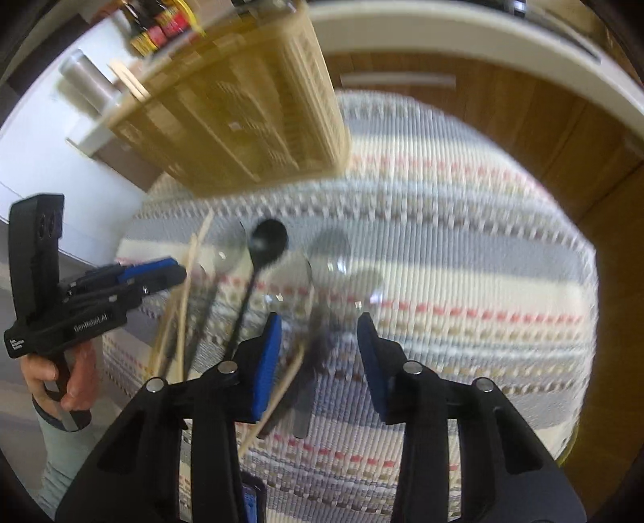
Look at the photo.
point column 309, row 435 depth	6.3 inches
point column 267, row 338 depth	3.9 inches
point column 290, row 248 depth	8.3 inches
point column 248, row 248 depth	8.8 inches
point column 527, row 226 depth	6.2 inches
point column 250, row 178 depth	8.8 inches
